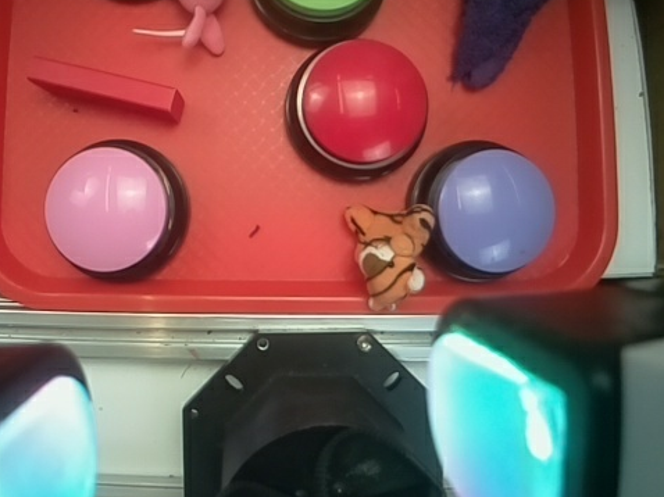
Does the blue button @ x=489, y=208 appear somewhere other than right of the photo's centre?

no

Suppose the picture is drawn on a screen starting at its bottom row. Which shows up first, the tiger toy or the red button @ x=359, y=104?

the tiger toy

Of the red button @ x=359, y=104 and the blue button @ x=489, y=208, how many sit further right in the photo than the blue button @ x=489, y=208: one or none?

none

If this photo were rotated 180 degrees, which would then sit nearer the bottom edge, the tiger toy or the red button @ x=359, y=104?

the red button

